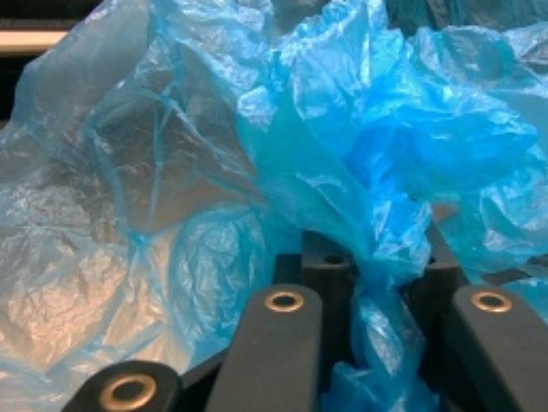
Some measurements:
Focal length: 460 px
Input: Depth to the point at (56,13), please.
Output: 75.6 inches
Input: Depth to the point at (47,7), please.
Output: 74.7 inches
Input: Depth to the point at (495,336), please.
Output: 2.6 inches
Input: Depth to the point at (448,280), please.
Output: 3.2 inches
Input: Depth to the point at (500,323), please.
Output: 2.6 inches
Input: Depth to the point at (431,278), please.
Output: 3.2 inches
